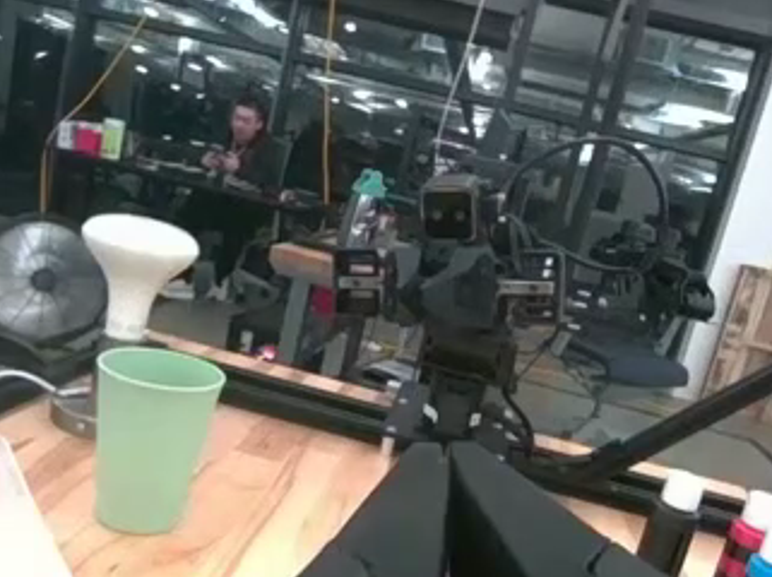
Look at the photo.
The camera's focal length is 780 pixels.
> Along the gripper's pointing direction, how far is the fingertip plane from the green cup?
Roughly 0.34 metres ahead of the tips.
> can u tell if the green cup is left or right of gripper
The green cup? left.
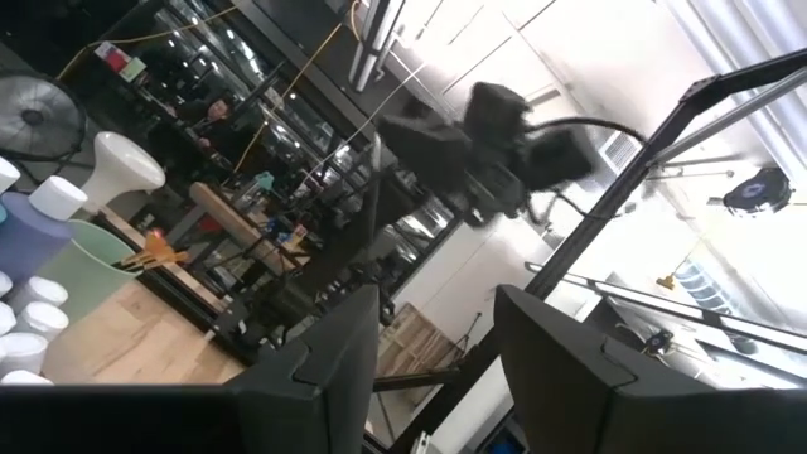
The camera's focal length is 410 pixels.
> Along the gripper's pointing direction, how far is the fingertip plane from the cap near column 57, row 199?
Roughly 0.19 metres ahead of the tips.
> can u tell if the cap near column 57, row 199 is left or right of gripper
The cap near column 57, row 199? left.
